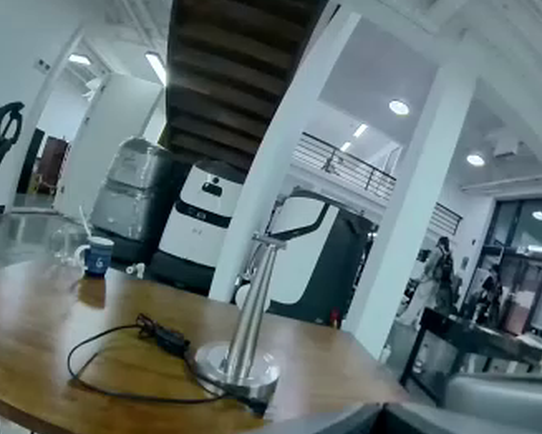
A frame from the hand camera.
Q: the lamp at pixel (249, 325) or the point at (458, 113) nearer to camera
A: The lamp at pixel (249, 325)
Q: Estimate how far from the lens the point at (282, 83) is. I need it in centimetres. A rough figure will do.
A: 233 cm
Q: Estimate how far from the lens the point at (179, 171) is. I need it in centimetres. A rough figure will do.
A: 259 cm
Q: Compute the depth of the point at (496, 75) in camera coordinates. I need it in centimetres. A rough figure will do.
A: 128 cm
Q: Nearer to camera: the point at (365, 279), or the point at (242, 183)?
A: The point at (365, 279)
